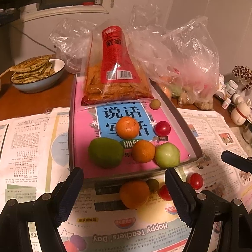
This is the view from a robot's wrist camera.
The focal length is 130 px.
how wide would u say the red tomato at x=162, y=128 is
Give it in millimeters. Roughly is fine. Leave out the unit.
34
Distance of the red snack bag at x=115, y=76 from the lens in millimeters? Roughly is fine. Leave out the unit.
278
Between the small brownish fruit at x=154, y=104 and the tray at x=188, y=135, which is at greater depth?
small brownish fruit
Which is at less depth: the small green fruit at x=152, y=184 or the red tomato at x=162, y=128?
small green fruit
